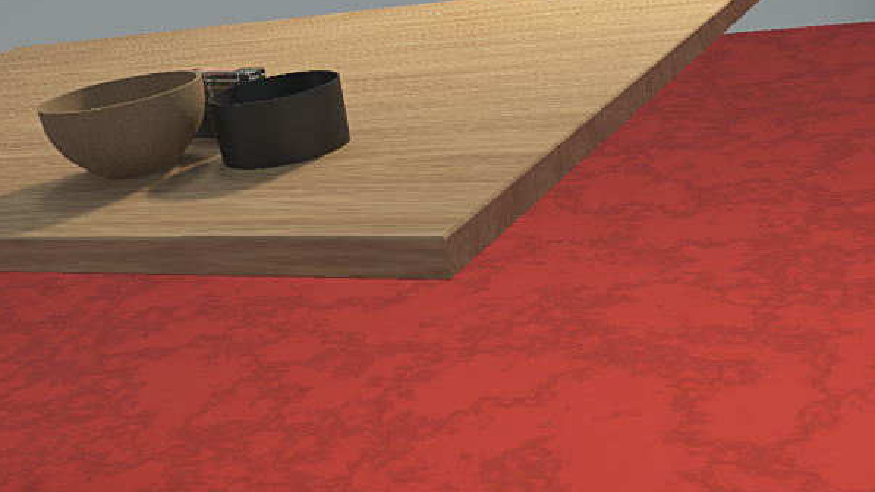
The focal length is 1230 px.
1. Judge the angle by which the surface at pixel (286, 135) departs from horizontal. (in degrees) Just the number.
89
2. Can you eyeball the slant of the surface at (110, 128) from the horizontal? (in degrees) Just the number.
81
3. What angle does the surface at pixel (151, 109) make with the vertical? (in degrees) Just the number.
4
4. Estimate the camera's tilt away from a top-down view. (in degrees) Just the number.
72
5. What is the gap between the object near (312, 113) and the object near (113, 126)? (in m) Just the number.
0.009
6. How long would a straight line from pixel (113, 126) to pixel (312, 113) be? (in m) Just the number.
0.162
